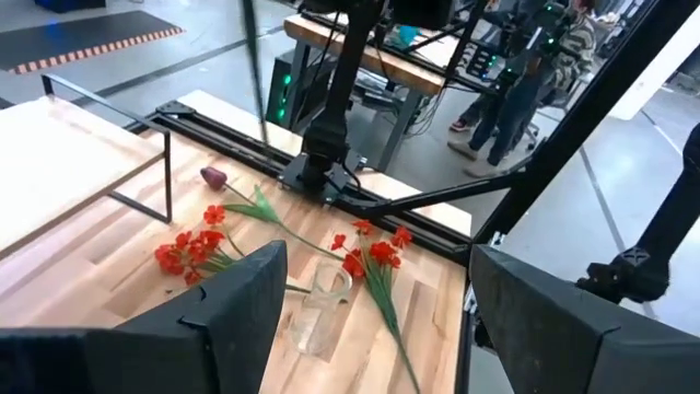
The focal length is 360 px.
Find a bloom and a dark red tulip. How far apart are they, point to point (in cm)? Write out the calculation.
Bloom: at (214, 215), depth ≈ 60.0 cm
Dark red tulip: at (214, 176), depth ≈ 66.2 cm
Difference across the image ≈ 7.3 cm
Depth difference = 66.2 − 60.0 = 6.2 cm
Distance = √(difference across the image² + depth difference²) = √(7.3² + 6.2²) = 9.6 cm
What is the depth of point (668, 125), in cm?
468.8
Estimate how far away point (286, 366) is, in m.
0.471
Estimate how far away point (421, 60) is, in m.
1.605
